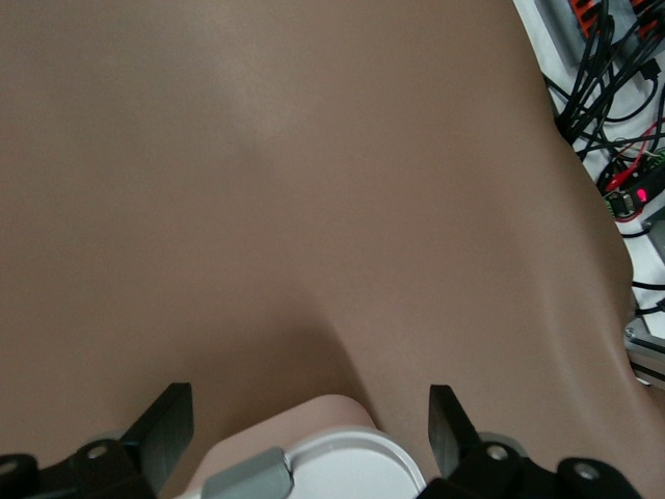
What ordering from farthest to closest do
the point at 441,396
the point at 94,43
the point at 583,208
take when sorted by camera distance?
the point at 583,208 → the point at 94,43 → the point at 441,396

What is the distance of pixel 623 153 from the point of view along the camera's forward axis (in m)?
0.464

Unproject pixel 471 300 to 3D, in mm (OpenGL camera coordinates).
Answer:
(154, -54, -458)

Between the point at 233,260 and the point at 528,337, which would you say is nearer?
the point at 233,260

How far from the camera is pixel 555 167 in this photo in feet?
1.504

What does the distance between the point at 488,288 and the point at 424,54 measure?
0.270 m

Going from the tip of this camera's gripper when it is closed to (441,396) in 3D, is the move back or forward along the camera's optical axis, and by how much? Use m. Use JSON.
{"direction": "back", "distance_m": 0.028}

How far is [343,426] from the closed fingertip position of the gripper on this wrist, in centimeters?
16.3

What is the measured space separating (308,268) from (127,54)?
29.0 centimetres

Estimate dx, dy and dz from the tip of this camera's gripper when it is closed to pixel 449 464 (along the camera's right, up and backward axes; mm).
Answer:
(45, -2, 42)

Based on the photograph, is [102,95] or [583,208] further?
[583,208]

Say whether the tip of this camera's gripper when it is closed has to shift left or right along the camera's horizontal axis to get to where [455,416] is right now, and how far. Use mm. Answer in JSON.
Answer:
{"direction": "right", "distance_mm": 47}

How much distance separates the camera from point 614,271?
0.466 m

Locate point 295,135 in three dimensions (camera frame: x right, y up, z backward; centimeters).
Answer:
(-4.3, 12.6, -43.1)

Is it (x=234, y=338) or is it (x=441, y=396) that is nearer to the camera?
(x=441, y=396)

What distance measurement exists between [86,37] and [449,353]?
51.1 cm

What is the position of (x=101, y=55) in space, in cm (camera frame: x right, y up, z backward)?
(-24.0, 20.3, -40.9)

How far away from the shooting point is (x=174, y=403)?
13.5 centimetres

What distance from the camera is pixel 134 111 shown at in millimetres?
415

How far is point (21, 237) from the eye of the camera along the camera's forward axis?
411mm

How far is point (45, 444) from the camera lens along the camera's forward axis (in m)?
0.424

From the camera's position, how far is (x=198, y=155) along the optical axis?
0.423 metres

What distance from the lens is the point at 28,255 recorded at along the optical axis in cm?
41.3

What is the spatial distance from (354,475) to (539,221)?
33.9 cm

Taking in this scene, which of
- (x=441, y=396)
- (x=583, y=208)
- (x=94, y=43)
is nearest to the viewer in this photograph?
(x=441, y=396)

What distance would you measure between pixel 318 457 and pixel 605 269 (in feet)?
1.284

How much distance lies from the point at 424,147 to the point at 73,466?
417 millimetres
